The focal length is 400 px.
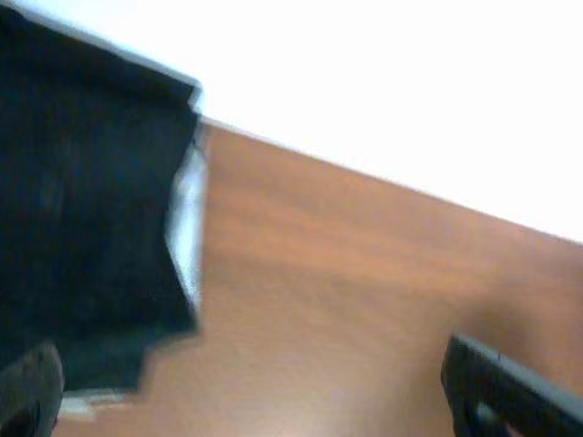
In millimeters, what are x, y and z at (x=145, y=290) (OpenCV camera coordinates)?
(-126, 62, 329)

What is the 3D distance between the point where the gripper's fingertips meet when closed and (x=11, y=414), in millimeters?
51

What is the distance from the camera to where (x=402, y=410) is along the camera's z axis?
1.560 feet

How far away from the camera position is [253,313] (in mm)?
416

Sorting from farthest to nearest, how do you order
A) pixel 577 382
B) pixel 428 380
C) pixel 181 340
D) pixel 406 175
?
pixel 577 382
pixel 406 175
pixel 428 380
pixel 181 340

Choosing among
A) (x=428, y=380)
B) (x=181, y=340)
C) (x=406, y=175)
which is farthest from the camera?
(x=406, y=175)

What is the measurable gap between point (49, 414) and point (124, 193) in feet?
0.91

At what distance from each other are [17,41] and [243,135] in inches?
9.48

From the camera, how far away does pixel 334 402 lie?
0.43 metres

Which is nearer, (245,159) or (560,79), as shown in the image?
(560,79)

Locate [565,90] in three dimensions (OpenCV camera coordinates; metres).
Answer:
(0.256, -0.120, 0.392)

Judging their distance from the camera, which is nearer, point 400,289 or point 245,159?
point 245,159

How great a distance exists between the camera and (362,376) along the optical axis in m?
0.46

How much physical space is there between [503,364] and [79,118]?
0.35 meters

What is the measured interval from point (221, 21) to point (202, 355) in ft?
1.00

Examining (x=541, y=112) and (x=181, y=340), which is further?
(x=541, y=112)

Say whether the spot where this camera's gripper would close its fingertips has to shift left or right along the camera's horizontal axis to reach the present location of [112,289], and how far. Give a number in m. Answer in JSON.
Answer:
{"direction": "left", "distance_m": 0.140}

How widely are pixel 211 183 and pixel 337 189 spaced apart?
16.9 cm

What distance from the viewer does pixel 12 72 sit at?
0.31 metres

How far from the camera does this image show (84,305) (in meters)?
0.30

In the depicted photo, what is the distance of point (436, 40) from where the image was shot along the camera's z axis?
0.34 m

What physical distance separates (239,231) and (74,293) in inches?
7.14

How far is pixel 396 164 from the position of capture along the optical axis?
53.8 centimetres

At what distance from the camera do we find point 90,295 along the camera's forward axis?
0.31 m

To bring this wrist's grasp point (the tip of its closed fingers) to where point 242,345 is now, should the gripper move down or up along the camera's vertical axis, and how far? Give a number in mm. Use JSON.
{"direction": "down", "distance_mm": 96}

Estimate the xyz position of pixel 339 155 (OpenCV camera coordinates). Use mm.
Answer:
(62, -82, 524)

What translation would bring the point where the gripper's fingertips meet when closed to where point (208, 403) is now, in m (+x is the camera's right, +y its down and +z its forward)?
(-0.070, 0.143, 0.275)
